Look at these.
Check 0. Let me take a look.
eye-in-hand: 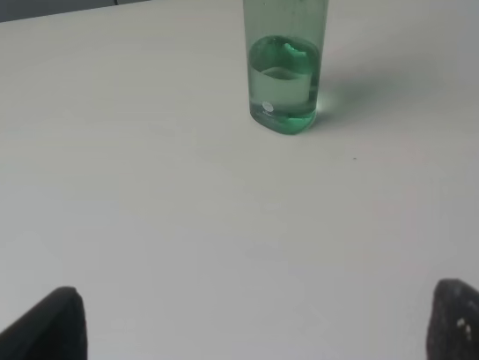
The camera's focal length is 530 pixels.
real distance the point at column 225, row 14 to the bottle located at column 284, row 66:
0.22 m
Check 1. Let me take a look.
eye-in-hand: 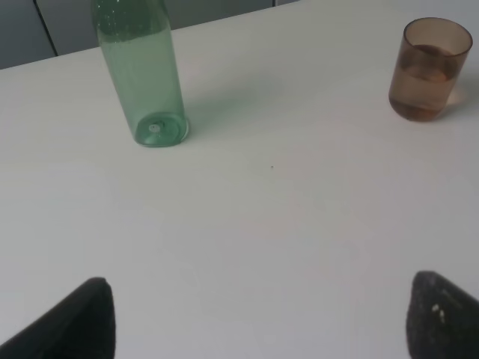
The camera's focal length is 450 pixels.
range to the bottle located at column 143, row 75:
0.44 m
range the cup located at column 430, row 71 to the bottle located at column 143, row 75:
0.29 m
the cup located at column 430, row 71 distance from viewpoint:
0.47 m
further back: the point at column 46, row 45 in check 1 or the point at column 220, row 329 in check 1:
the point at column 46, row 45 in check 1
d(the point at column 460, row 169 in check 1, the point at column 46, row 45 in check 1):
0.64 m
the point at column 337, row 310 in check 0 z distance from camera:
0.39 m
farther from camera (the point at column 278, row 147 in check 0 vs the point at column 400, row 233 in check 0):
the point at column 278, row 147 in check 0
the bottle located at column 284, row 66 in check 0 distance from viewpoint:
0.45 m
